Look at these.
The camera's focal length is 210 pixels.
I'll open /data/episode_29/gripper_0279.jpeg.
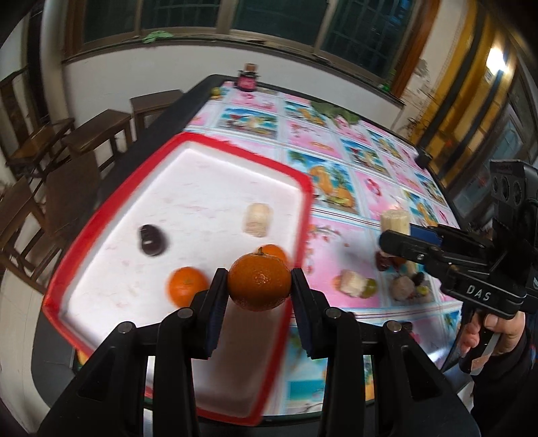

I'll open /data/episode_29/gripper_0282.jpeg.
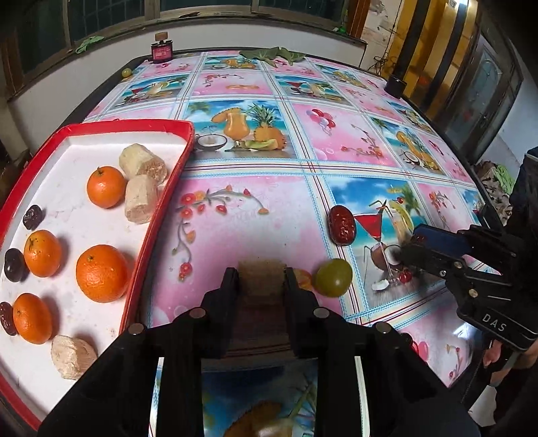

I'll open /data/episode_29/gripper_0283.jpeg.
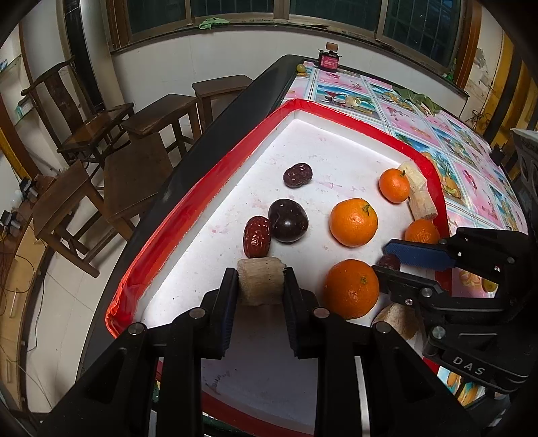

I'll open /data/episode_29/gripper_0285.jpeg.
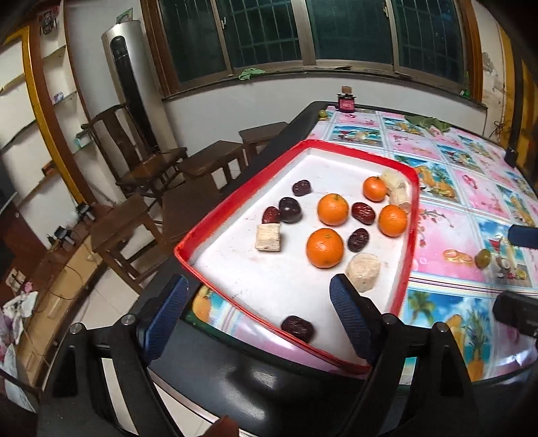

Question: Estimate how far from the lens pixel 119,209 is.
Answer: approx. 95.6cm

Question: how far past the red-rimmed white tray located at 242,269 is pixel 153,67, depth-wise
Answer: approx. 110.9cm

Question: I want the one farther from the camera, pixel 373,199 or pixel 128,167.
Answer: pixel 128,167

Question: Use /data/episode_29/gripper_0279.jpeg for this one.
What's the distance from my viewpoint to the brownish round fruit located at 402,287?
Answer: approx. 21.5cm

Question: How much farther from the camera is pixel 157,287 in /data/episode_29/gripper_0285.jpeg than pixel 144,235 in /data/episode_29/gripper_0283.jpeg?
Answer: 5.2cm

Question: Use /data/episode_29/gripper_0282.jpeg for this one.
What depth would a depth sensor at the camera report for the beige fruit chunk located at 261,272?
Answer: approx. 11.0cm

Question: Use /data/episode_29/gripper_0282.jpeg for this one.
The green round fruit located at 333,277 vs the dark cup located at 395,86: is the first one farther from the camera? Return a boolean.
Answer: false

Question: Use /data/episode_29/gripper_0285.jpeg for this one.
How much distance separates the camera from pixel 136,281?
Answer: approx. 101.9cm

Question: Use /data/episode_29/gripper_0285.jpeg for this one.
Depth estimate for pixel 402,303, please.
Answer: approx. 12.3cm

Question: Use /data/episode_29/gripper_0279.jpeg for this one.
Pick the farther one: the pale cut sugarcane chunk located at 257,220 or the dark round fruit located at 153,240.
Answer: the pale cut sugarcane chunk

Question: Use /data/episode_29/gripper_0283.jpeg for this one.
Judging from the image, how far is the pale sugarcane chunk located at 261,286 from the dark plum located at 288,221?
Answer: approx. 4.7cm

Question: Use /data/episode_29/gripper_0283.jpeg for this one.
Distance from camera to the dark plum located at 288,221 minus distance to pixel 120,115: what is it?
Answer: approx. -78.2cm

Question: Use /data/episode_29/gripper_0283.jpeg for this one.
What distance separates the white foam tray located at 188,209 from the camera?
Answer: approx. 13.4cm

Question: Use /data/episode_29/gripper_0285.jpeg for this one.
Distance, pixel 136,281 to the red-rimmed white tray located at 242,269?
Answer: approx. 111.6cm

